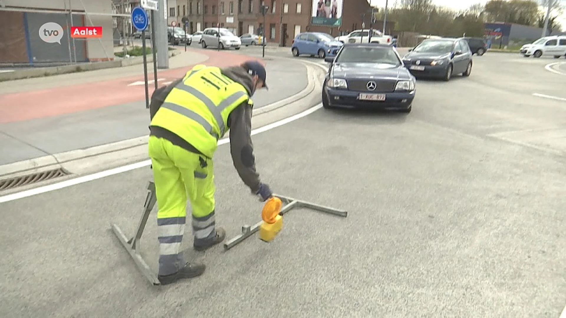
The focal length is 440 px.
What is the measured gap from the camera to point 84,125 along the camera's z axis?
7.39 m

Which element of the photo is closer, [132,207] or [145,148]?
[132,207]

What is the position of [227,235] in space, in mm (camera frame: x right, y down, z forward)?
(-499, 686, 3930)

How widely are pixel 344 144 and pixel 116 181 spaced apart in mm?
3540

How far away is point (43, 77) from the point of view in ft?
43.9

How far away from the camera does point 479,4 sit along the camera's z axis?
71.8 m

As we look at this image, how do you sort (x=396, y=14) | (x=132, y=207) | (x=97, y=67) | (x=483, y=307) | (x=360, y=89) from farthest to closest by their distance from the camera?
(x=396, y=14)
(x=97, y=67)
(x=360, y=89)
(x=132, y=207)
(x=483, y=307)

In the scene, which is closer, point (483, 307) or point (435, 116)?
point (483, 307)

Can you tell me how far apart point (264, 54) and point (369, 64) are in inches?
815

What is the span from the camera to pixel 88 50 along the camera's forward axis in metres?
16.8

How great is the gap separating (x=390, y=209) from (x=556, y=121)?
22.9 feet

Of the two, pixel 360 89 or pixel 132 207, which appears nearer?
pixel 132 207

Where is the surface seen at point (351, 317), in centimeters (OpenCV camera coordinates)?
(44, 102, 283)

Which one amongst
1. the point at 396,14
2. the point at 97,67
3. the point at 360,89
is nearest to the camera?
the point at 360,89

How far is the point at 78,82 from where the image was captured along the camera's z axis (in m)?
12.7

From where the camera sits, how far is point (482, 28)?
58.7 meters

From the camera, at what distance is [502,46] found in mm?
58969

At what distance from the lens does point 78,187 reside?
4914 mm

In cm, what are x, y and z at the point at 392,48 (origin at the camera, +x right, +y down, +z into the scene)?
(271, -274, 1091)

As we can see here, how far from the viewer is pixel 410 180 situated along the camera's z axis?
5.48m

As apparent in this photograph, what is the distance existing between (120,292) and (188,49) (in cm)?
3234

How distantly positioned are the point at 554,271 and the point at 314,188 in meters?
2.49

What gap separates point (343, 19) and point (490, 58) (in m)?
27.8
